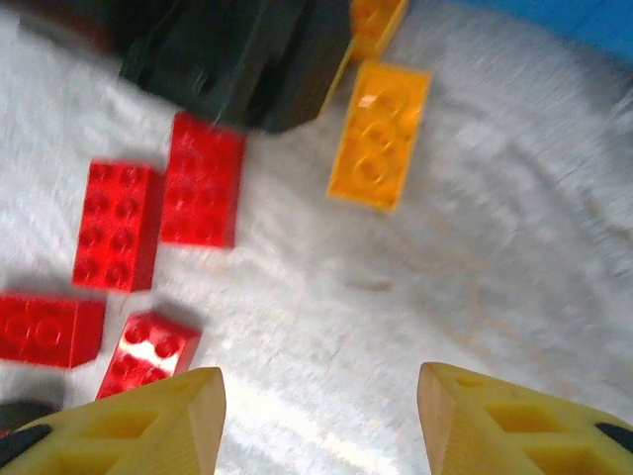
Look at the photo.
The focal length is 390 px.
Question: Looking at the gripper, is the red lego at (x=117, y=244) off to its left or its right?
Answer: Left, I think.

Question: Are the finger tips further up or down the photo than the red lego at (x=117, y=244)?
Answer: In the photo, the finger tips appear further down.

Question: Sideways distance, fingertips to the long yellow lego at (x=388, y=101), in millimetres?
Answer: Estimate: 31 millimetres to the right.

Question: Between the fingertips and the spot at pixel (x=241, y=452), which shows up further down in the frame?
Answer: In the frame, the spot at pixel (x=241, y=452) appears further down.

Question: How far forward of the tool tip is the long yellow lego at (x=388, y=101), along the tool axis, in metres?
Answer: Close to 0.116 metres.

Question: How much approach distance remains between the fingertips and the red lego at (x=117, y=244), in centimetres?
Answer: The red lego at (x=117, y=244) is 9.7 centimetres ahead.

